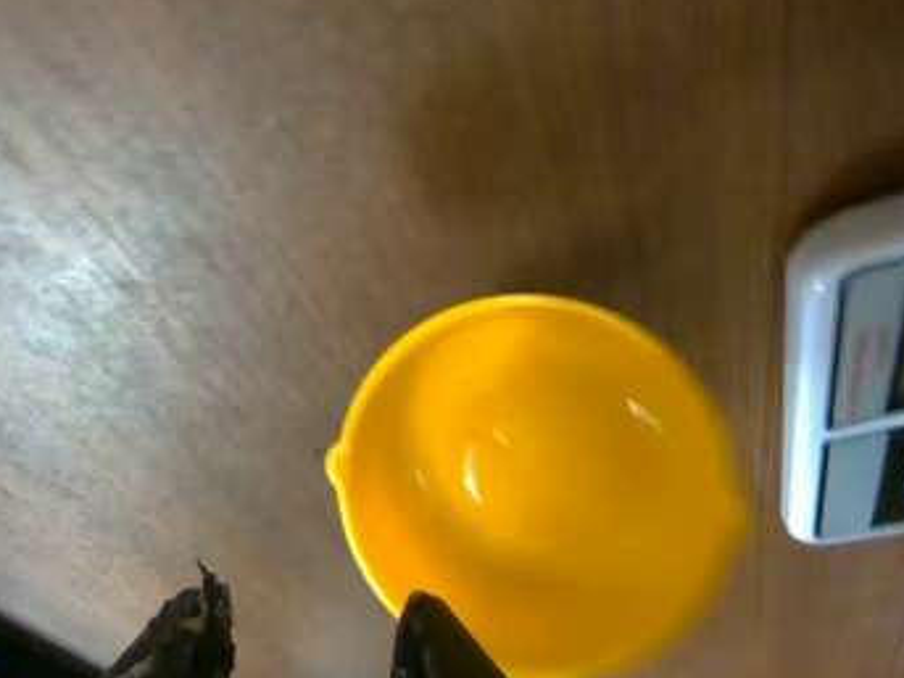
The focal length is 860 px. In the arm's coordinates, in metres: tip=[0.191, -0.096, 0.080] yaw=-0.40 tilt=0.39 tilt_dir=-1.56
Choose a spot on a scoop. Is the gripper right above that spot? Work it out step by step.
Scoop: pixel (531, 460)
Spot straight below the gripper: (239, 145)
Offset right in the image ≈ 0.047 m
Offset up in the image ≈ -0.041 m
Image right, in the arm's axes = (cos(yaw), sin(yaw)) = (cos(-0.40), sin(-0.40)) = (0.921, -0.389)
Image up, in the arm's axes = (-sin(yaw), cos(yaw)) = (0.389, 0.921)
Move = offset right × image right + offset up × image up = 0.047 × (0.921, -0.389) + (-0.041) × (0.389, 0.921) = (0.027, -0.056) m
Goal = tip + move = (0.191, -0.096) + (0.027, -0.056) = (0.218, -0.152) m
Length of the move = √(0.027² + (-0.056)²) = 0.062 m
Lined up (within 0.02 m)? 0.062 ≥ 0.02, so no
